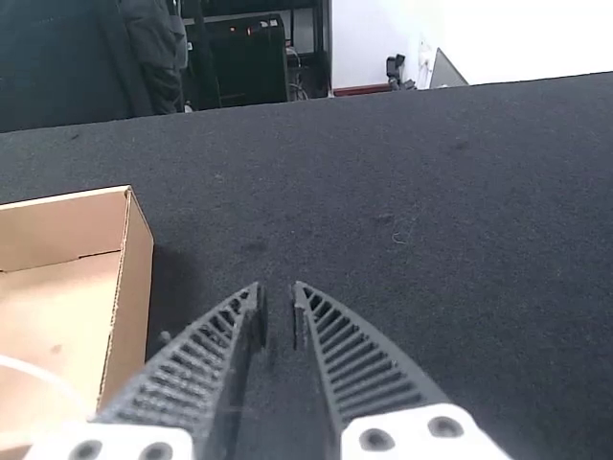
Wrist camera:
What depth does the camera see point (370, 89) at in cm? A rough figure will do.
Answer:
146
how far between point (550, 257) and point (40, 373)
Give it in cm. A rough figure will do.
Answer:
28
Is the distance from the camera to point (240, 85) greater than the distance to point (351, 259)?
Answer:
yes
